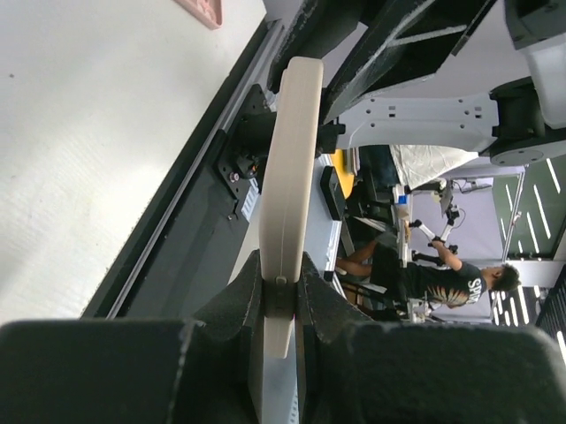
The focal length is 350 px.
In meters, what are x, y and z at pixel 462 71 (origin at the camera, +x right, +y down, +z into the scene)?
(0.349, -0.286, 0.676)

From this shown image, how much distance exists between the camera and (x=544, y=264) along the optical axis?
3582 millimetres

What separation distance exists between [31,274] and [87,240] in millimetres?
48

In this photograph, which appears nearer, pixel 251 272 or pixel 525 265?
pixel 251 272

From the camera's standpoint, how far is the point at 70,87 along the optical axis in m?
0.268

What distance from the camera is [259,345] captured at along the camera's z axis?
0.308 ft

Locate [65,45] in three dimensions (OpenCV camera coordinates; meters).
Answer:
(-0.169, -0.133, 0.265)

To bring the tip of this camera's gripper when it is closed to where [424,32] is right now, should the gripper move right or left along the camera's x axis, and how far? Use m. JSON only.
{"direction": "right", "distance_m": 0.057}

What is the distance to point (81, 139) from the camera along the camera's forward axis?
0.276 meters

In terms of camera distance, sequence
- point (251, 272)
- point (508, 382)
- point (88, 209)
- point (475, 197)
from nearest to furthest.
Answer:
point (508, 382) → point (251, 272) → point (88, 209) → point (475, 197)

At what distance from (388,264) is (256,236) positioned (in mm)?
2610

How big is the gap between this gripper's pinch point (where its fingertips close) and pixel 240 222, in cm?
35.3

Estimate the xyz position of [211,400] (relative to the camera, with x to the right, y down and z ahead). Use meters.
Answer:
(-0.011, 0.027, 0.051)

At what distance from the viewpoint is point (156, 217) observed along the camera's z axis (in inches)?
13.90

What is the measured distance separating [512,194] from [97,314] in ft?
12.854

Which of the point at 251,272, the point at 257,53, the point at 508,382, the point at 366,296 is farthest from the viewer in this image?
the point at 366,296

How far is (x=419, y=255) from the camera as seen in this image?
9.532 feet

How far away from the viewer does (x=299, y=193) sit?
3.49 inches

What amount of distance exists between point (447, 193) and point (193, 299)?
2418 mm

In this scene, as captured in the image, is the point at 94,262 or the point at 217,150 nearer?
the point at 94,262

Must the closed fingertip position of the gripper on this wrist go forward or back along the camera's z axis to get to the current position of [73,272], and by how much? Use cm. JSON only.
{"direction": "forward", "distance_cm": 11.8}

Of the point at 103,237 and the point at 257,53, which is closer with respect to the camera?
the point at 103,237

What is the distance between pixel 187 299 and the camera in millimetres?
387

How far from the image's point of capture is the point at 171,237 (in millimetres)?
368

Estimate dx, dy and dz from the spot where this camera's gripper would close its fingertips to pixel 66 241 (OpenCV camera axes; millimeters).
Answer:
(-165, 1, 114)

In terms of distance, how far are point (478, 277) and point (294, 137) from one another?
3155mm

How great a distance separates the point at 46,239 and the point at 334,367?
270 mm
